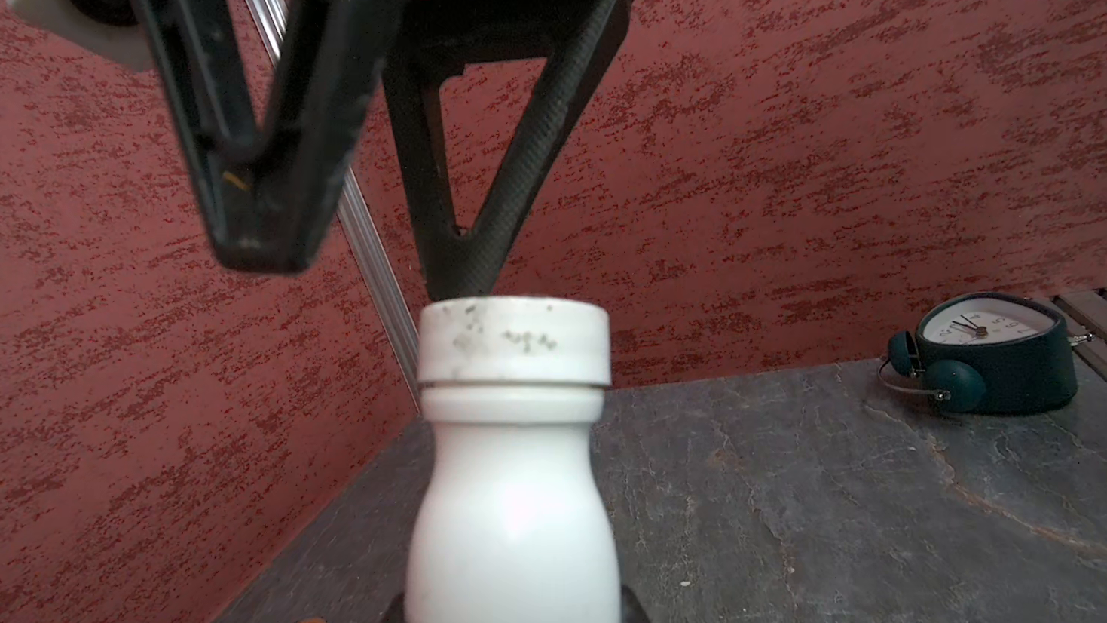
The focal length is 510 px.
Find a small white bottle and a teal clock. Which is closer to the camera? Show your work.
Small white bottle: at (514, 506), depth: about 7.0 cm
Teal clock: at (983, 357), depth: about 35.8 cm
Compare the depths: 7.0 < 35.8
Closer to the camera: small white bottle
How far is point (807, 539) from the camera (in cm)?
33.4
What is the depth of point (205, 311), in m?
0.552
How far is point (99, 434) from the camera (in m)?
0.456
